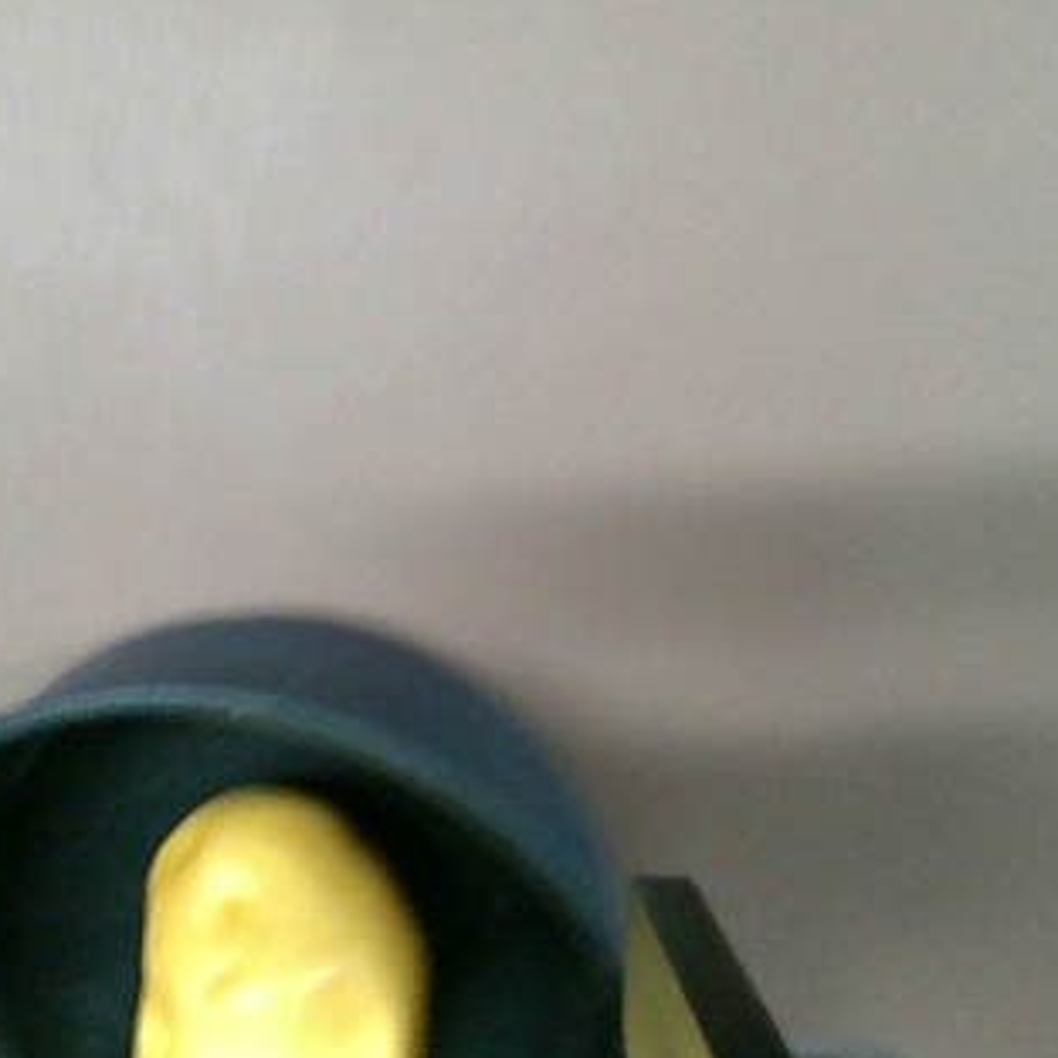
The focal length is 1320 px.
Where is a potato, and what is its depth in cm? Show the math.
Position in the image: (283, 1015)
Edge pixels: (140, 1012), (425, 1012)
Apparent size = 425 - 140 = 285 px
Physical size ≈ 5.6 cm
Distance from the camera = focal length × physical size / apparent size = 1320 × 5.6 / 285 = 25.9 cm
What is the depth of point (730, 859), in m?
0.292
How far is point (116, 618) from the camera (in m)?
0.307
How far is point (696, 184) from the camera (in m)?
0.281
